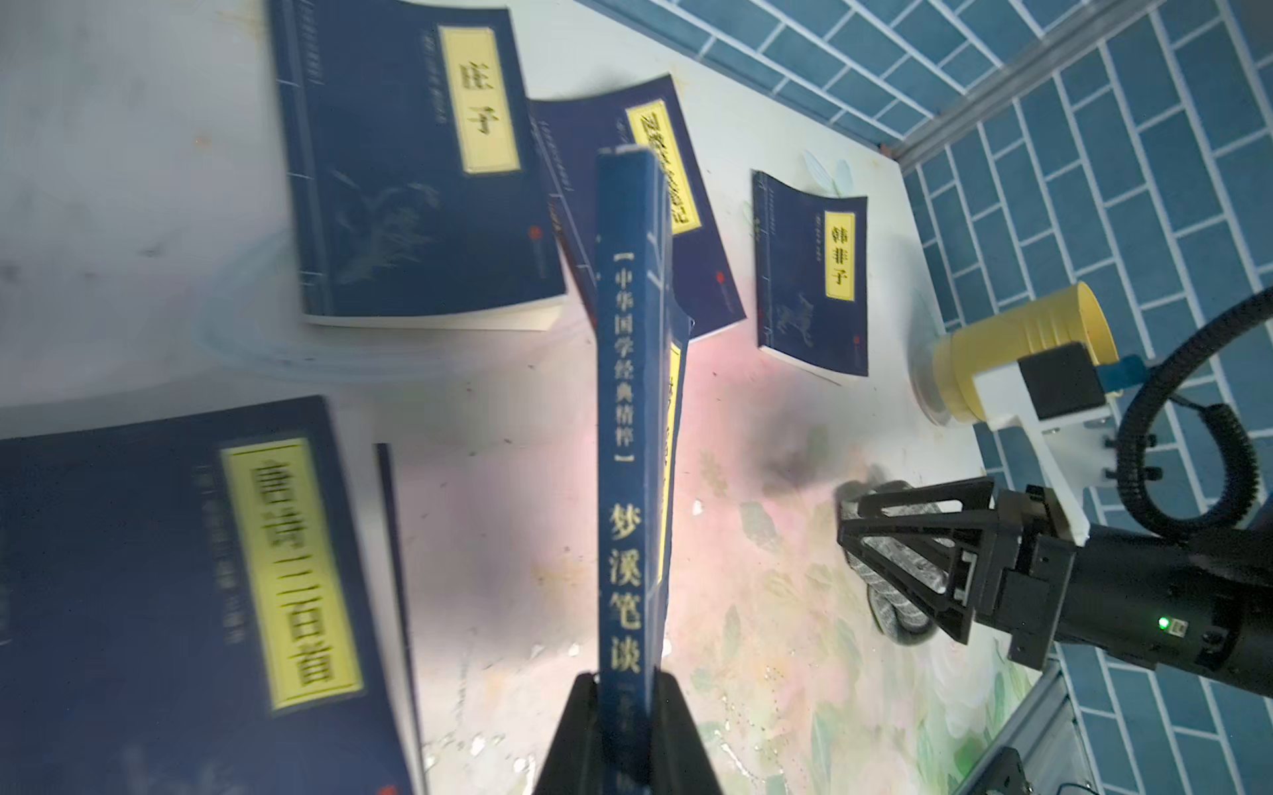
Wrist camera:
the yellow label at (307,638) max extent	0.090 meters
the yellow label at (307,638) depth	0.165 meters
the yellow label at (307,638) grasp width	0.030 meters
